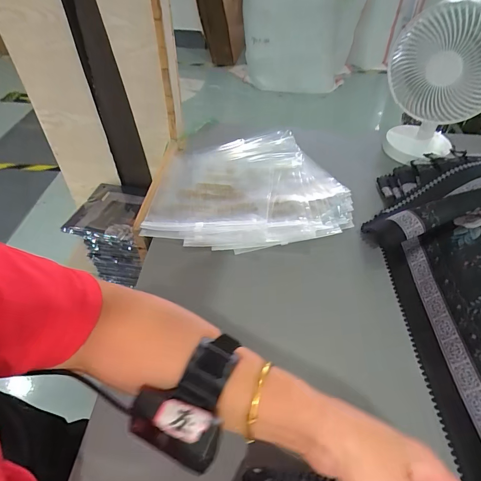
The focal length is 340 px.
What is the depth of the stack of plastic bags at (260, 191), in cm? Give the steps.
Endpoints: (140, 233), (350, 191)
True span ≈ 38.0 cm
Span in pixels = √((350 − 140)² + (233 − 191)²) = 214 px
Distance from the camera = focal length × true span / span in pixels = 340 × 38.0 / 214 = 60.4 cm
